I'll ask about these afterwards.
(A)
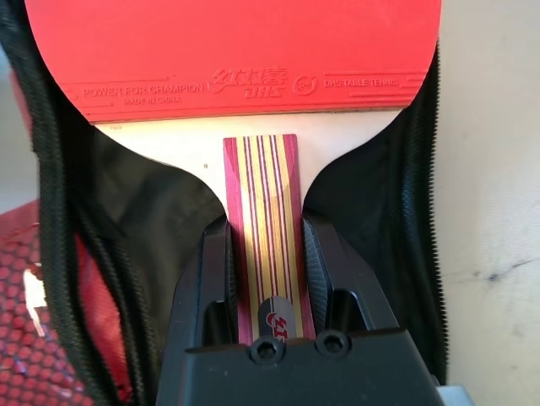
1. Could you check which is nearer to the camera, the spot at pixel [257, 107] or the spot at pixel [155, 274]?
The spot at pixel [257, 107]
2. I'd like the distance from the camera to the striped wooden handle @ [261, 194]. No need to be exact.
12 centimeters
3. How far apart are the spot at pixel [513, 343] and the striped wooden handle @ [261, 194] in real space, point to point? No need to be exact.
13 centimeters
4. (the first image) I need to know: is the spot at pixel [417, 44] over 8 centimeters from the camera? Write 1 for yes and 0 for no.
1
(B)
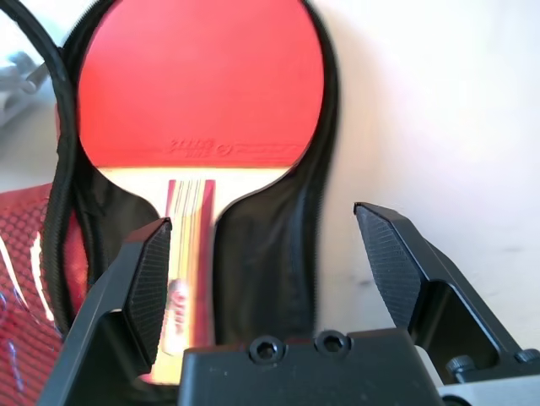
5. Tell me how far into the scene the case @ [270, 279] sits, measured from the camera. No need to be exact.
18 centimeters
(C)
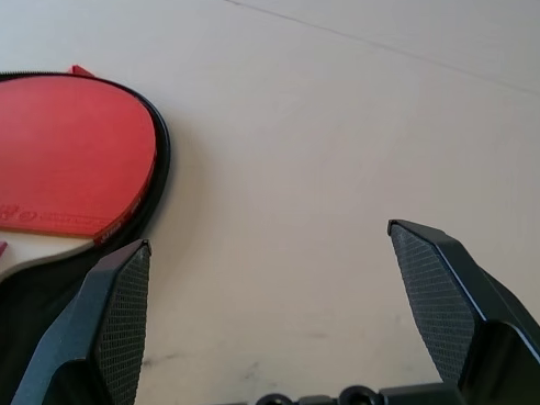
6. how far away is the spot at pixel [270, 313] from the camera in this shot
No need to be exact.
23 centimeters
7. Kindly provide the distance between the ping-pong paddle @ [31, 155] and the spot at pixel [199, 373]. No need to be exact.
16 centimeters
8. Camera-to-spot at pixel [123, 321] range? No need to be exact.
10 centimeters
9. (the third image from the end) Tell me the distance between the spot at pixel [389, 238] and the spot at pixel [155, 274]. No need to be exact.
10 centimeters
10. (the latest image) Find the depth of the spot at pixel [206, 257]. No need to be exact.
25 centimeters
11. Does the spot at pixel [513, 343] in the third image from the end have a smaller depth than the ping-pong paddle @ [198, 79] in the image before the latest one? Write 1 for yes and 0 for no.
1
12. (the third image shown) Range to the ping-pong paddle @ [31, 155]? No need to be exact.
25 centimeters
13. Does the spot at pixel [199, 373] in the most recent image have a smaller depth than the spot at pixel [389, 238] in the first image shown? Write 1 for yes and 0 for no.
0
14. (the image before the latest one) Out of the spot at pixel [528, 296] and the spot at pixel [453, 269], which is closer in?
The spot at pixel [453, 269]
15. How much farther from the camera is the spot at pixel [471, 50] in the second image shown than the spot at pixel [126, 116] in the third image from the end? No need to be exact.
9 centimeters
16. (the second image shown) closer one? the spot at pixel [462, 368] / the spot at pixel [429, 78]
The spot at pixel [462, 368]
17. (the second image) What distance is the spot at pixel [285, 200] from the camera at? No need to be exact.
19 centimeters
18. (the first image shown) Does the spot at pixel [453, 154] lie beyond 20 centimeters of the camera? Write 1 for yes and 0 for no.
0
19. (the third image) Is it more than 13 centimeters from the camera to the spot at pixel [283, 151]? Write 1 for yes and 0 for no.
1
